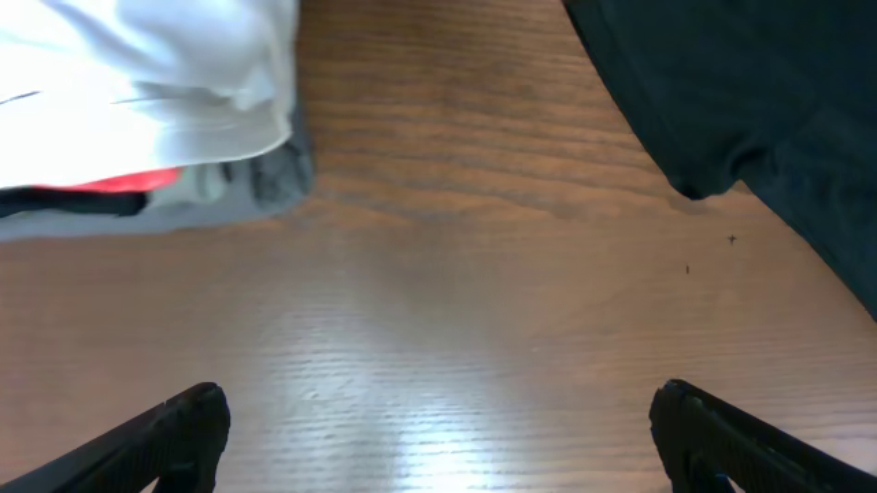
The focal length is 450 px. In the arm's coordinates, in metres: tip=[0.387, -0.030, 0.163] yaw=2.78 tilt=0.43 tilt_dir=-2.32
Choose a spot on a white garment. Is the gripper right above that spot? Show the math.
White garment: pixel (159, 77)
Spot straight below the gripper: (389, 286)
Gap right in the picture ≈ -0.080 m
Gap up in the picture ≈ 0.084 m
Picture right, in the arm's axes = (cos(yaw), sin(yaw)) = (cos(2.78), sin(2.78)) = (-0.935, 0.354)
Picture up, in the arm's axes = (-sin(yaw), cos(yaw)) = (-0.354, -0.935)
Move = gap right × picture right + gap up × picture up = -0.080 × (-0.935, 0.354) + 0.084 × (-0.354, -0.935) = (0.045, -0.107) m
Target = tip + move = (0.387, -0.030) + (0.045, -0.107) = (0.432, -0.137) m
Length of the move = √(0.045² + (-0.107)²) = 0.116 m
Lined up (within 0.02 m)? 0.116 ≥ 0.02, so no
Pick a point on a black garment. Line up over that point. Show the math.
Black garment: pixel (737, 76)
Spot straight below the gripper: (389, 286)
Gap right in the picture ≈ 0.228 m
Gap up in the picture ≈ 0.139 m
Picture right, in the arm's axes = (cos(yaw), sin(yaw)) = (cos(2.78), sin(2.78)) = (-0.935, 0.354)
Picture up, in the arm's axes = (-sin(yaw), cos(yaw)) = (-0.354, -0.935)
Move = gap right × picture right + gap up × picture up = 0.228 × (-0.935, 0.354) + 0.139 × (-0.354, -0.935) = (-0.262, -0.049) m
Target = tip + move = (0.387, -0.030) + (-0.262, -0.049) = (0.125, -0.079) m
Length of the move = √((-0.262)² + (-0.049)²) = 0.267 m
Already lined up (within 0.02 m)? 0.267 ≥ 0.02, so no
